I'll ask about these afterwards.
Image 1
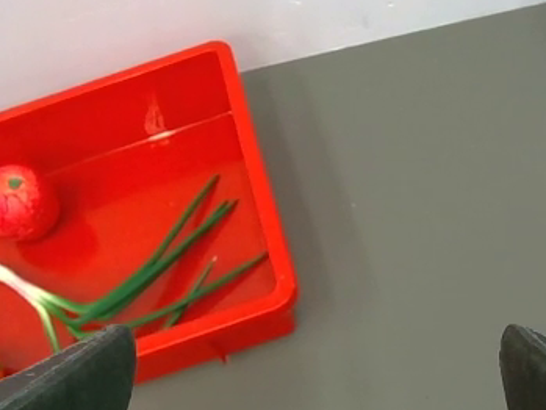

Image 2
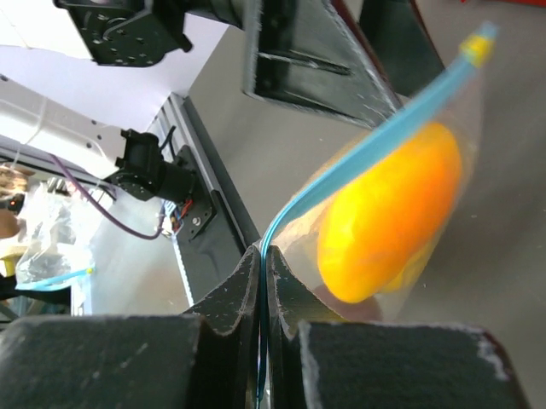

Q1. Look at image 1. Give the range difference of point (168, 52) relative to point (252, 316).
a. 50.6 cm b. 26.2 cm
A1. b

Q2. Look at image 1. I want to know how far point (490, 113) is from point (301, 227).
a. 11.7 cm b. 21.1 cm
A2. b

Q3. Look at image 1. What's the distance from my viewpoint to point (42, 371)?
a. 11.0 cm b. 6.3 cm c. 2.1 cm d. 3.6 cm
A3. a

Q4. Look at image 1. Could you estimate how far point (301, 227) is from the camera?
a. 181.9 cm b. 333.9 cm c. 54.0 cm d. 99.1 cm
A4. c

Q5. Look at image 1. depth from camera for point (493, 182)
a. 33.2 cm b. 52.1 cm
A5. b

